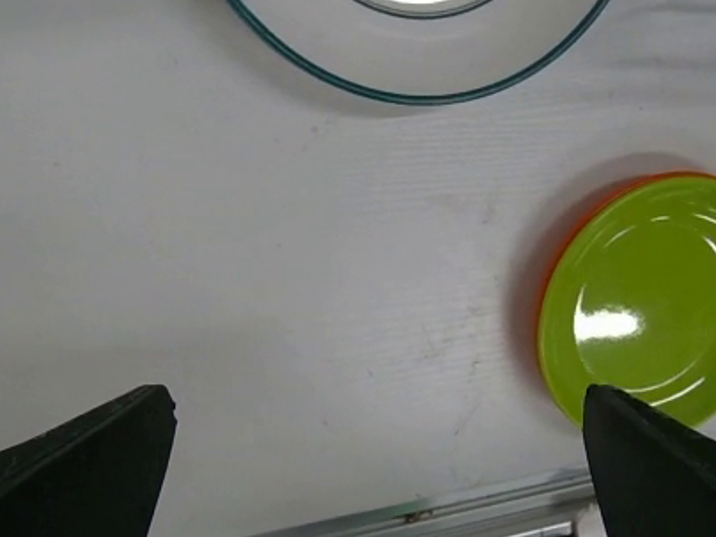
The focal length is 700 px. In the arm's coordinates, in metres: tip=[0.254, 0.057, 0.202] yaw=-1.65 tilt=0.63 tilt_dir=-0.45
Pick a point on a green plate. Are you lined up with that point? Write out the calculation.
Green plate: at (661, 307)
Where the gripper would land, going straight down: (285, 240)
Gap right in the picture: about 0.205 m
Gap up in the picture: about -0.049 m
Picture right, in the arm's axes = (cos(yaw), sin(yaw)) = (cos(-1.65), sin(-1.65)) = (-0.079, -0.997)
Picture up, in the arm's axes = (-sin(yaw), cos(yaw)) = (0.997, -0.079)
Move = gap right * picture right + gap up * picture up = 0.205 * (-0.079, -0.997) + (-0.049) * (0.997, -0.079) = (-0.065, -0.201) m
Goal = tip + move = (0.254, 0.057) + (-0.065, -0.201) = (0.189, -0.144) m
Distance to move = sqrt((-0.065)^2 + (-0.201)^2) = 0.211 m
Lined up (within 0.02 m)? 0.211 >= 0.02, so no
